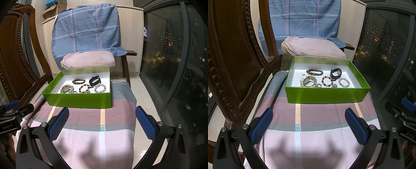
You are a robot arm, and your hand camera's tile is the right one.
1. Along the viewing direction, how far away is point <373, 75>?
827 mm.
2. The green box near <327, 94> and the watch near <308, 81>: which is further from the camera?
The watch.
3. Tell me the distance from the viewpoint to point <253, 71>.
193 mm.
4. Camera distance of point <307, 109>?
266 mm.
